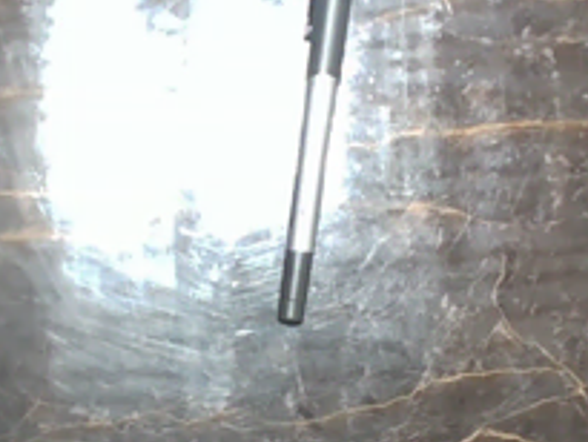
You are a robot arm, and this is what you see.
Estimate the camera's range to the surface at <73, 317>.
A: 70.2 cm
B: 42.1 cm
Answer:
B
Work out how far the surface at <334, 294> is from the camera's viewpoint.
A: 42.4 cm
B: 24.0 cm
Answer:
A
Quick one: depth of the surface at <468, 288>?
A: 42.6 cm
B: 29.8 cm
Answer:
A
Could you estimate how far the surface at <236, 431> is from the camera?
A: 420.4 cm
B: 42.0 cm
C: 195.1 cm
D: 90.5 cm
Answer:
B
Please give distance of the surface at <334, 294> from the surface at <468, 288>.
A: 4.4 cm
B: 2.4 cm
Answer:
A
